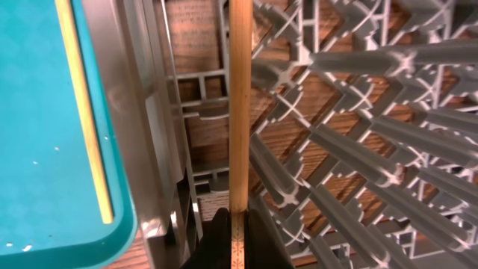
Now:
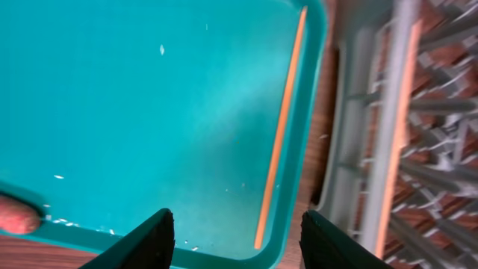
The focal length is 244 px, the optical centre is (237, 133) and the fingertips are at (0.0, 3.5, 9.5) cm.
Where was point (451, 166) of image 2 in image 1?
[312, 57]
